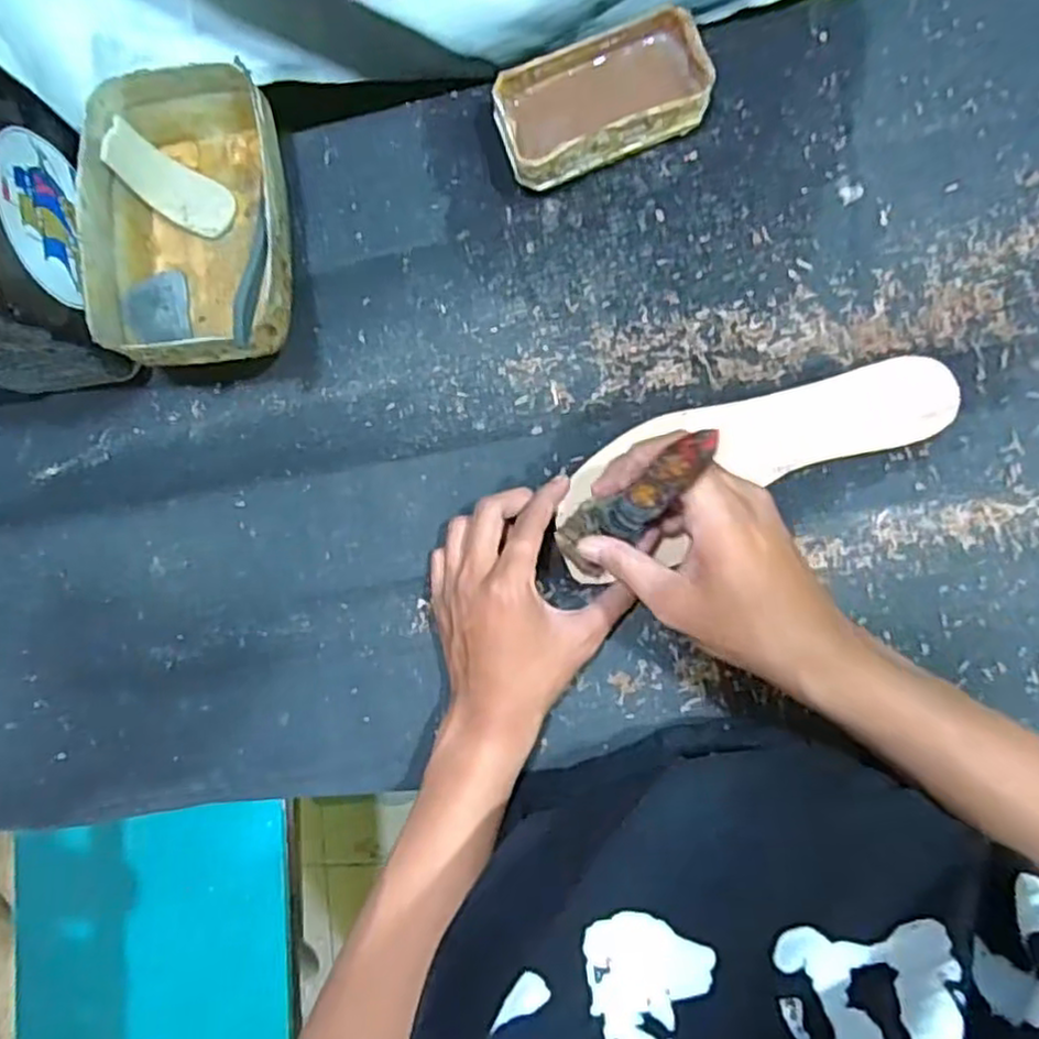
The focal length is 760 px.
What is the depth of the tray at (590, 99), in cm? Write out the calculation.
Endpoints: (501, 140), (709, 57)
True size ~ 14.2 cm
Size in pixels = sqrt((709 - 501)**2 + (140 - 57)**2) = 224 px
Distance from the camera = focal length * true size / size in pixels = 760 * 14.2 / 224 = 48.2 cm
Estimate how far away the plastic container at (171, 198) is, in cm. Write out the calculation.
Endpoints: (184, 65), (184, 367)
True size ~ 19.9 cm
Size in pixels = 367 - 65 = 302 px
Distance from the camera = focal length * true size / size in pixels = 760 * 19.9 / 302 = 50.1 cm
